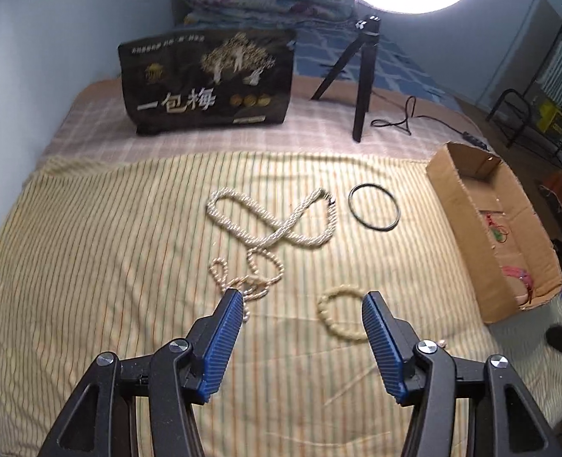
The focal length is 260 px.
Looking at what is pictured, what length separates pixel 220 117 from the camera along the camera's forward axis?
34.3cm

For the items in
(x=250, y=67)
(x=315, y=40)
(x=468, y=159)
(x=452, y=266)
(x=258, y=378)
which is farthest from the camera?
(x=315, y=40)

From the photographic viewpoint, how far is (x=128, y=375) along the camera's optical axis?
6.4 cm

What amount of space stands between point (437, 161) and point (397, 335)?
0.338 metres

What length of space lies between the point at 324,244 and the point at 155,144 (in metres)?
0.267

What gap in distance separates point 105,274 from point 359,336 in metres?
0.255

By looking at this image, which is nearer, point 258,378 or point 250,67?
point 258,378

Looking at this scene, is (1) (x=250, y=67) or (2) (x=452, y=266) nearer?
(2) (x=452, y=266)

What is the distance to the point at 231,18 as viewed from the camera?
78.0cm

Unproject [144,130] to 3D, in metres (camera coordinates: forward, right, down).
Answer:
(0.334, -0.206, -0.146)

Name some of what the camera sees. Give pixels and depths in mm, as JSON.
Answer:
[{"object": "striped bedspread", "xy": [87, 258], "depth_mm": 222}, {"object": "tripod", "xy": [361, 80], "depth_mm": 338}]

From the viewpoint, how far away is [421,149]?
402 mm

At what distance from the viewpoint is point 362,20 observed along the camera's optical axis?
0.274 meters

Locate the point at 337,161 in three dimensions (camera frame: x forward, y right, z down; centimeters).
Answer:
(33.8, 7.6, -9.0)

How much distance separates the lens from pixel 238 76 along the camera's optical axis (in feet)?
1.000

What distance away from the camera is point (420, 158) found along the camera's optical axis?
0.385 m

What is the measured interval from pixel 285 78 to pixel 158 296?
311 mm

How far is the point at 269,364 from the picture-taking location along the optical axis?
0.201 meters
